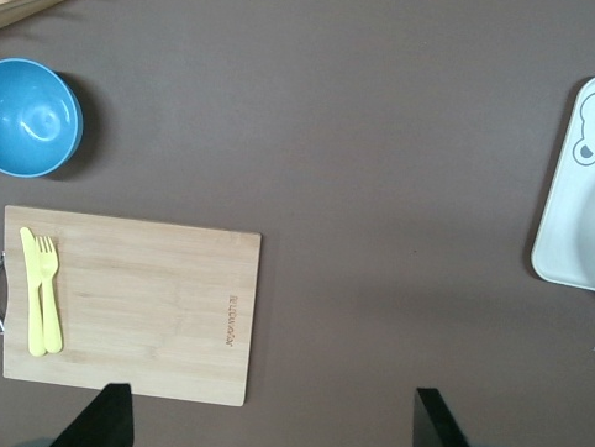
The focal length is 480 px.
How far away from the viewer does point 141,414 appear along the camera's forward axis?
0.661 meters

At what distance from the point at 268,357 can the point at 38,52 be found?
488 mm

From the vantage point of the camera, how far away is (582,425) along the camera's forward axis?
2.143 ft

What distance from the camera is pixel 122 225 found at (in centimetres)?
61.4

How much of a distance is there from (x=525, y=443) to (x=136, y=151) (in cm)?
66.4

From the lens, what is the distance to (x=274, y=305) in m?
0.638

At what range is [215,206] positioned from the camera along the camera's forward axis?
2.037 ft

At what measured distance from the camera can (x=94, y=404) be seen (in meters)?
0.132

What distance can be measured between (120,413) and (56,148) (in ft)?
1.768

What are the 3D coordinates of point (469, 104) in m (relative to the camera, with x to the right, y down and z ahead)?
(0.217, -0.150, 0.600)

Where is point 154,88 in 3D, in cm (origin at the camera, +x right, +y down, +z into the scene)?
(-17.8, -16.9, 60.3)

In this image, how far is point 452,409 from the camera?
654mm

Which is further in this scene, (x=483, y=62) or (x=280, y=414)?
(x=280, y=414)

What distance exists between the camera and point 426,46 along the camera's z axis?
591 mm

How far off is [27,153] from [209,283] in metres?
0.275

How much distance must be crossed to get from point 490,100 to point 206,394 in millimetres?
534

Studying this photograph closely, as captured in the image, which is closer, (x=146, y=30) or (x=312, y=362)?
(x=146, y=30)

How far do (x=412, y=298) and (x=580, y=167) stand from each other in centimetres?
27.2

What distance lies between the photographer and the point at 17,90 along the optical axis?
0.580m

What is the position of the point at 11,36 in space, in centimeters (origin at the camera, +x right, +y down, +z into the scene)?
(-35.4, -23.2, 59.8)

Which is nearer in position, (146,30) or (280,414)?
(146,30)
